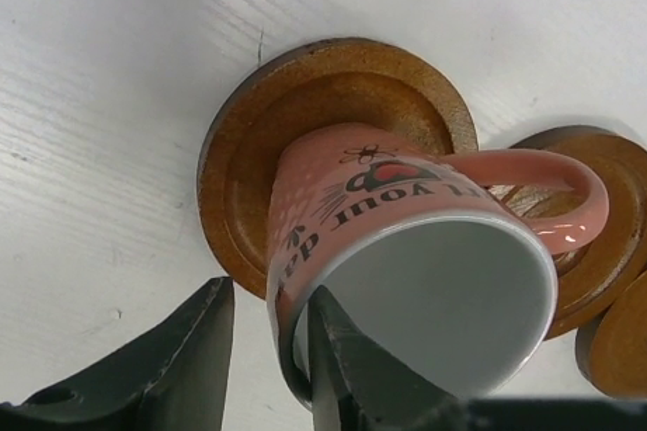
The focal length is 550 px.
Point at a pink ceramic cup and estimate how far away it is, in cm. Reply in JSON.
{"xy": [437, 271], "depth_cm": 15.7}
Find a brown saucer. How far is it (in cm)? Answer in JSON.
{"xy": [324, 83], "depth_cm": 19.0}
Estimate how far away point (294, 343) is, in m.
0.125
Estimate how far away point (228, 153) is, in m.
0.193
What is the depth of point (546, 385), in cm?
31.0
